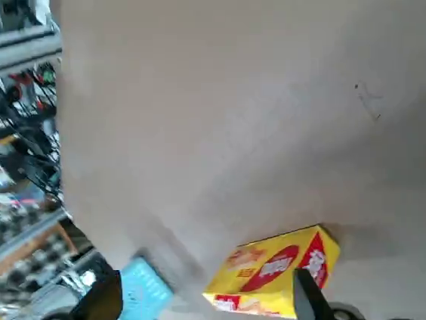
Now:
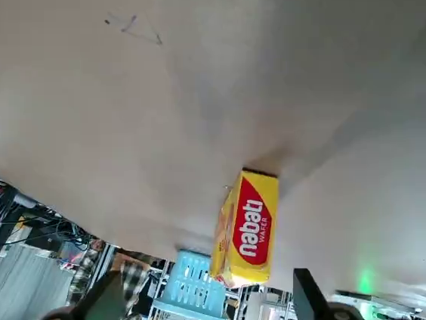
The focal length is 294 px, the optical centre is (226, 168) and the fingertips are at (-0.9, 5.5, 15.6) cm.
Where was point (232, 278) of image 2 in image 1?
[269, 305]
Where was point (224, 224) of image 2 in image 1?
[259, 257]
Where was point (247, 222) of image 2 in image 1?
[309, 266]
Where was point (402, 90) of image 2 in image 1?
out of view
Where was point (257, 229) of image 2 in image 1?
[315, 275]
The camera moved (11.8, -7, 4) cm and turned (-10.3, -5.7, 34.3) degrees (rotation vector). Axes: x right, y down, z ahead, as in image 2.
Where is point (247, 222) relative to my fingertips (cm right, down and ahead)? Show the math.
Same point in image 1: (309, 266)
Lens distortion: small
Corrected for the turn = (309, 266) rotated by (10.3, 5.7, -34.3) degrees = (364, 144)
Disparity in x = 364 - 247 = 117 px
Pixels from centre = 364 - 226 = 138 px
Depth = (focal length × move right - pixels from centre × move ahead) / disparity = (294 × 11.8 - 138 × 4) / 117 = (3469.2 - 552) / 117 = 2917.2 / 117 = 24.9 cm
Right of the camera = (x - centre x) × depth / focal length = (247 - 226) × 24.9 / 294 = 1.8 cm
Down from the camera = (y - centre y) × depth / focal length = (222 - 168) × 24.9 / 294 = 4.6 cm
From the fingertips = (right, down, depth) - fingertips = (1.8, 4.6, 24.9) - (-0.9, 5.5, 15.6) = (2.7, -0.9, 9.3) cm
Would the fingertips close on that exact spot? no
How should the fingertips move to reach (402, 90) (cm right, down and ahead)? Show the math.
Same point in image 1: out of view, so can't triangulate
Depth ≈ 14.5 cm
Right of the camera = (x - centre x) × depth / focal length = (402 - 226) × 14.5 / 294 = 8.7 cm
Down from the camera = (y - centre y) × depth / focal length = (90 - 168) × 14.5 / 294 = -3.8 cm
From the fingertips = (right, down, depth) - fingertips = (8.7, -3.8, 14.5) - (-0.9, 5.5, 15.6) = (9.6, -9.3, -1.1) cm
Would the fingertips close on that exact spot? no
